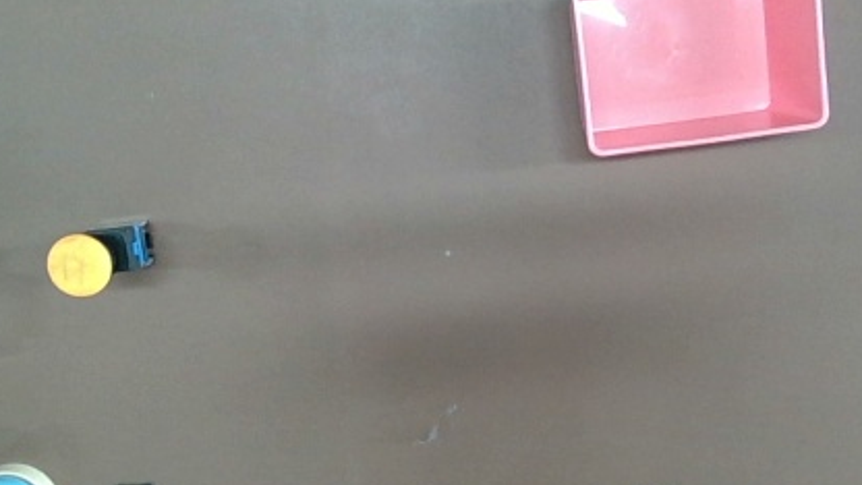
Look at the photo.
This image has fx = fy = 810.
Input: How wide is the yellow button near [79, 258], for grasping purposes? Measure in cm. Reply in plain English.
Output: From the image, the width of the yellow button near [79, 258] is estimated at 4.0 cm.
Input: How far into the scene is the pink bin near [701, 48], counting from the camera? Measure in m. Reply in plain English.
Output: Looking through the camera, the pink bin near [701, 48] is about 0.537 m away.
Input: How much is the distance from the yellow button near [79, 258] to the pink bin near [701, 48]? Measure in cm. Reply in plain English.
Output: The segment joining the yellow button near [79, 258] and the pink bin near [701, 48] has a length of 41.9 cm.
